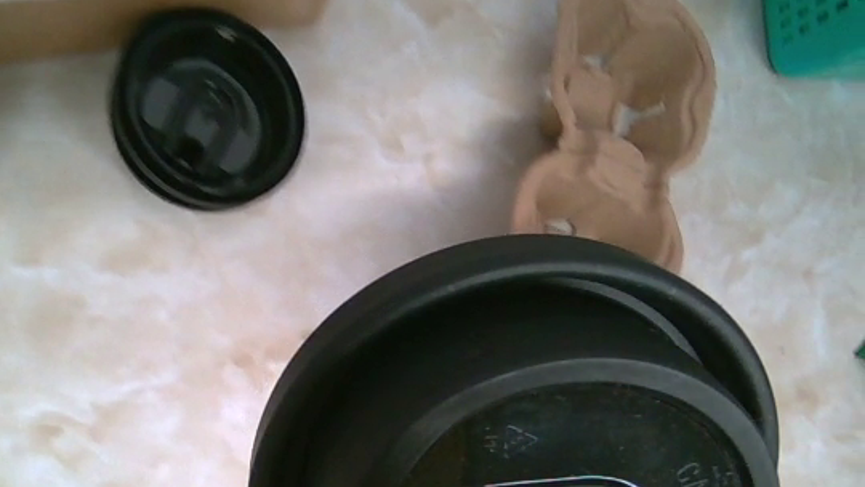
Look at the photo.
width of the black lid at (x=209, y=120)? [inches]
My estimate is 3.5 inches.
